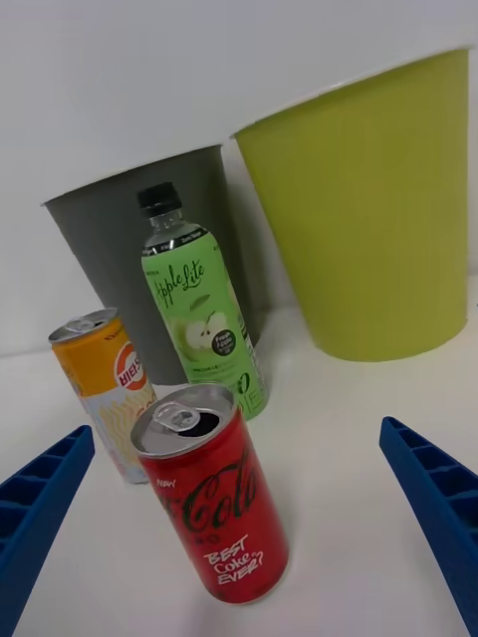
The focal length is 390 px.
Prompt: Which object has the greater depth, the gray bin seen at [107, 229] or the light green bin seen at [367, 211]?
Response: gray bin

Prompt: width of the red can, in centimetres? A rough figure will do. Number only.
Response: 5

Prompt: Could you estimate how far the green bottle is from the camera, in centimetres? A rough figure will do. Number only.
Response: 29

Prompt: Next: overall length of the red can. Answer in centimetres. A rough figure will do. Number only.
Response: 11

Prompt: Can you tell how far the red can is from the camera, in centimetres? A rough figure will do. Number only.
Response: 16

